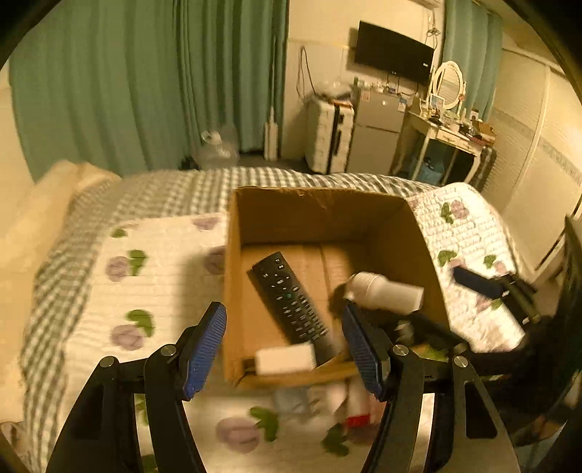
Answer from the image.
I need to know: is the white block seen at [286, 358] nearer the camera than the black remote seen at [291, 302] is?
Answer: yes
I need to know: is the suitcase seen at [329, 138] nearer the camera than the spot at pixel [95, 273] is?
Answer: no
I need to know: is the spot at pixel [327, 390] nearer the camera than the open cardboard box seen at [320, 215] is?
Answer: yes
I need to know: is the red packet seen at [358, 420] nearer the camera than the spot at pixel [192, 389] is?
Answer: no
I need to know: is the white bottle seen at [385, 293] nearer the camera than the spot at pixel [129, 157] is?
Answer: yes
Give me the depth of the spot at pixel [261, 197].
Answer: ~23.6 cm
